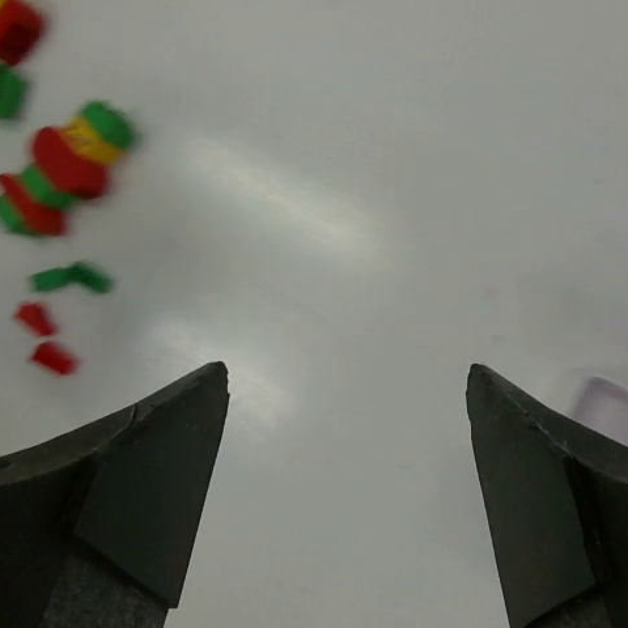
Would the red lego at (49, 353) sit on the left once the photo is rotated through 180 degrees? no
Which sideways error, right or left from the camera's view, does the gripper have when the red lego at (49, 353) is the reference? right
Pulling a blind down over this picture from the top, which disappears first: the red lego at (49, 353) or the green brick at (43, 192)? the green brick
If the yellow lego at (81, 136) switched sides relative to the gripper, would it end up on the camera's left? no
